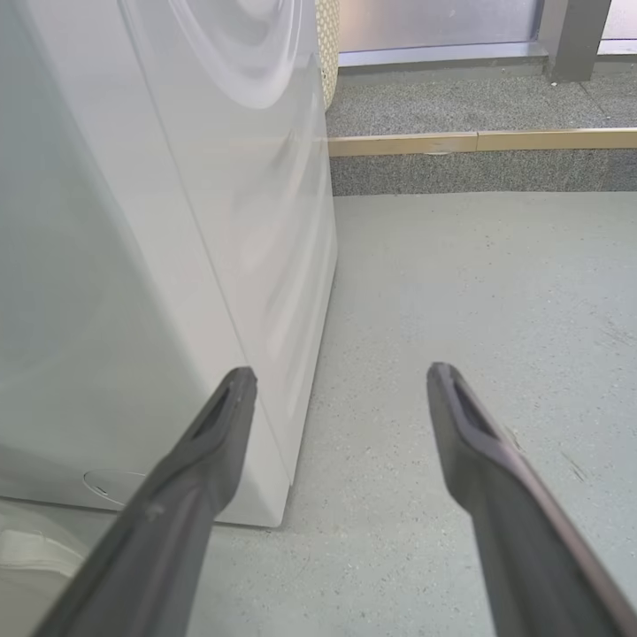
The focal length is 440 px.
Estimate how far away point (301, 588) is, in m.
0.391
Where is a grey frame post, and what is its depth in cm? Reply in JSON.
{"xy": [565, 34], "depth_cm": 80.6}
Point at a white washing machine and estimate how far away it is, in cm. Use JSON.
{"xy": [57, 222], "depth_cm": 16.2}
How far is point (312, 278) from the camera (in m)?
0.516
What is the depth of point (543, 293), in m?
0.636
